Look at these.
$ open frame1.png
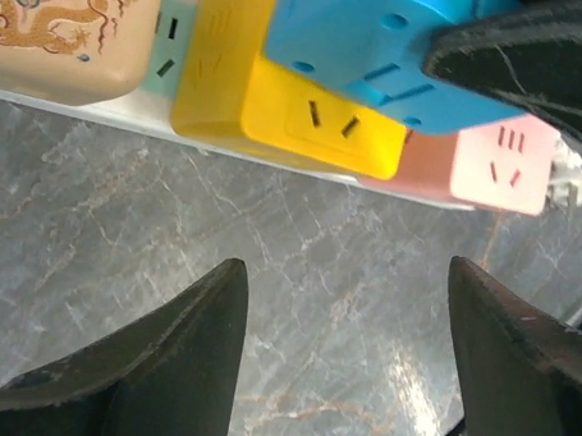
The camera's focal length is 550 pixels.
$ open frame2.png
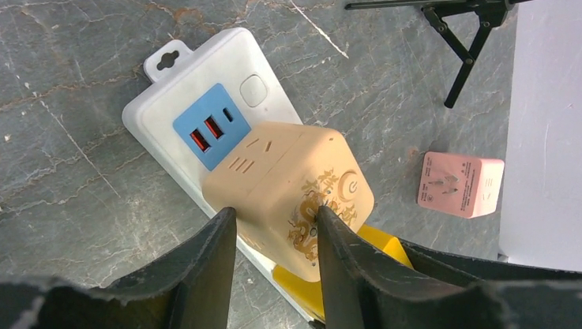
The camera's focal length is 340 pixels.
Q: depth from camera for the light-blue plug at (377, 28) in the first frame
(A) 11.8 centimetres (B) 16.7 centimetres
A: A
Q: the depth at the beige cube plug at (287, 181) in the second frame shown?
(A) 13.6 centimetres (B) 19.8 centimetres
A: A
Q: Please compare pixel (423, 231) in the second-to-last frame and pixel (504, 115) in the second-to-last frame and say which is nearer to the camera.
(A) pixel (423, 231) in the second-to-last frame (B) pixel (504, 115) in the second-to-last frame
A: B
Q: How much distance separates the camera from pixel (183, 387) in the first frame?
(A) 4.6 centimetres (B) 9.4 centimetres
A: B
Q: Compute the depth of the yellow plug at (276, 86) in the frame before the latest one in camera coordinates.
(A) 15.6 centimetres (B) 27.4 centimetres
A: A
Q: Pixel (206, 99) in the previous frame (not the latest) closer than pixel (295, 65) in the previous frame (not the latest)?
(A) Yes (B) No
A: B
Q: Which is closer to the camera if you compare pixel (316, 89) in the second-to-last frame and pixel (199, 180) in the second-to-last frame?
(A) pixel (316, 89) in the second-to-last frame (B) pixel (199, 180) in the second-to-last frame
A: A
